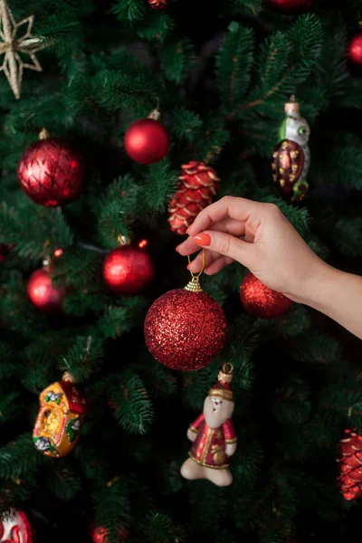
[request] Grasp planning: width of the santa figurine ornament at (x=214, y=434)? In inches, please. A rough figure will do.
[reply] 2 inches.
[request] Grasp planning: width of the yellow painted ornament at (x=59, y=418)? In inches, please. A rough figure will do.
[reply] 2 inches.
[request] Grasp planning: width of the shiny red ball ornament at (x=185, y=329)? In inches, please. A rough figure will do.
[reply] 3 inches.
